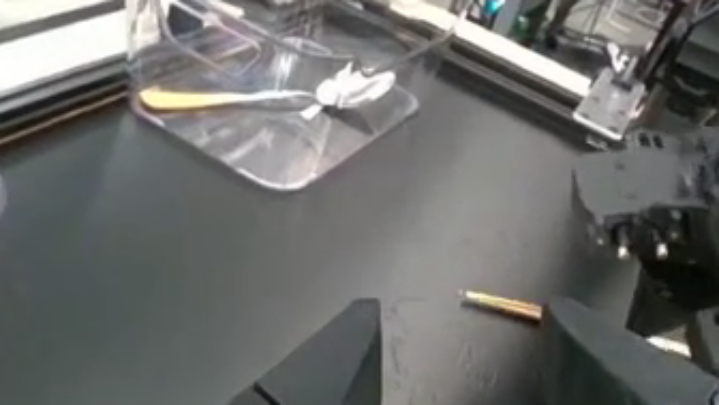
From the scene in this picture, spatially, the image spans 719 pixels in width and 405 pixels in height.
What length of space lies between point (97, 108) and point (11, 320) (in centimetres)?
19.8

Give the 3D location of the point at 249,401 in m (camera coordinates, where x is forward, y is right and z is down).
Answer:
(0.072, -0.011, 0.021)

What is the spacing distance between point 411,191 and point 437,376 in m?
0.17

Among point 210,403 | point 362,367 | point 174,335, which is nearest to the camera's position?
point 362,367

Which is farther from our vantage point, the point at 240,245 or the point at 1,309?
the point at 240,245

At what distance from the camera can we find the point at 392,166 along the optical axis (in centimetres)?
53.0

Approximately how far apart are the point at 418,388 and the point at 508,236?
0.17m

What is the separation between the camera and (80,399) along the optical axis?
0.997ft

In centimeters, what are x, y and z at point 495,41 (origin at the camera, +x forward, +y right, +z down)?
(80.2, 16.0, -18.7)

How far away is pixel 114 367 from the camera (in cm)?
32.2

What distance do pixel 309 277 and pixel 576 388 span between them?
324 millimetres

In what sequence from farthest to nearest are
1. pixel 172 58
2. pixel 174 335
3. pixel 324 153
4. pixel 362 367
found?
pixel 324 153, pixel 172 58, pixel 174 335, pixel 362 367

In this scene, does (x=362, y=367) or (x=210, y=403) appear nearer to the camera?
(x=362, y=367)

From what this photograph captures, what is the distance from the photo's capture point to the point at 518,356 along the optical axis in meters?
0.40

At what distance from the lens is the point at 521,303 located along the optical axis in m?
0.43

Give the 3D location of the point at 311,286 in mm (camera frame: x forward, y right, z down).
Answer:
(400, -27, 48)

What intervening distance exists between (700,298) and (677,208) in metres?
0.04

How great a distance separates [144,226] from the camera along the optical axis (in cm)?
40.4

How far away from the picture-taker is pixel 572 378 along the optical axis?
89 millimetres

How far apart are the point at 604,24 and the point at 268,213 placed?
279.9 cm

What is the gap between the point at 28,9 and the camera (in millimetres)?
2334

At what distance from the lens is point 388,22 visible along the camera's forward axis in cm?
73.9

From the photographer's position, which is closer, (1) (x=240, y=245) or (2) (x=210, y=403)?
(2) (x=210, y=403)
